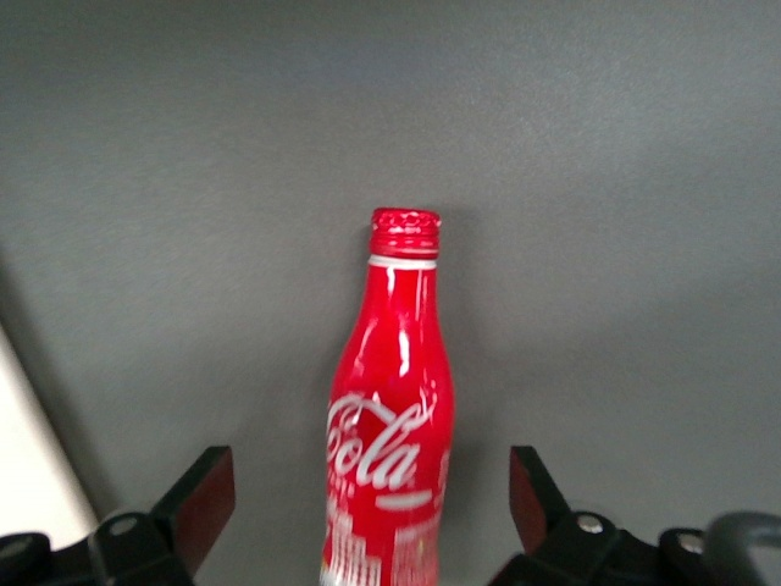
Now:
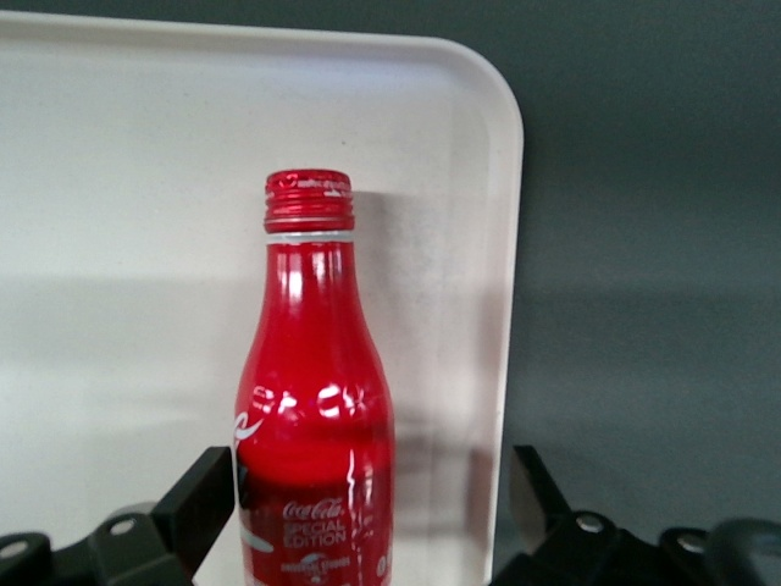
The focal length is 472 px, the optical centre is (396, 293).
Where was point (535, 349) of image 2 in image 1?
[12, 277]
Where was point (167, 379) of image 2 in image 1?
out of view
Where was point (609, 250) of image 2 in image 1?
[28, 168]
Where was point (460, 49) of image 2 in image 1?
out of view
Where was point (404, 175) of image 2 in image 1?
out of view
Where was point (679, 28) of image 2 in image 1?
out of view
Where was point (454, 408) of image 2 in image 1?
out of view
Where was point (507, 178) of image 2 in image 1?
out of view
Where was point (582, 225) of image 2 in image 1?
out of view
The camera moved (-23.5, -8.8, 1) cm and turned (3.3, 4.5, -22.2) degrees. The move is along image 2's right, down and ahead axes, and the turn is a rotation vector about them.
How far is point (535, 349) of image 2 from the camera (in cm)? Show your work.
Same point in image 1: (12, 277)
Lens distortion: small
Corrected for the turn = (12, 277) rotated by (-3.3, -4.5, 22.2) degrees = (-17, 144)
Shift in x = -17 − 535 = -552 px
Pixels from centre = -17 − 396 = -413 px
Depth = (focal length × move right − pixels from centre × move ahead) / shift = (472 × (-23.5) − (-413) × 1) / (-552) = (-11092 − (-413)) / (-552) = -10679 / (-552) = 19.3 cm
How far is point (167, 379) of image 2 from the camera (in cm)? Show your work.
Same point in image 1: out of view, so can't triangulate
Depth ≈ 18.7 cm
